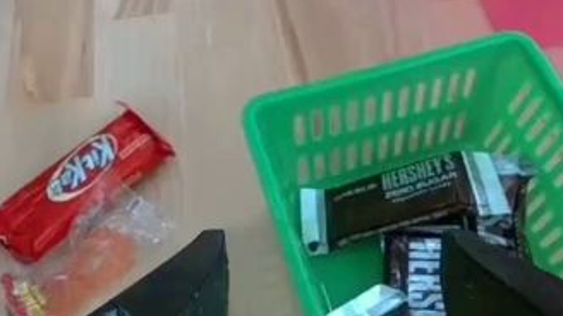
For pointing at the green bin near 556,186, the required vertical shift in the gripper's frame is down.
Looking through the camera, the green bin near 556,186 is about 20.5 cm away.
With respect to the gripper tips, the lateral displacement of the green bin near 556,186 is 8.5 cm to the right.
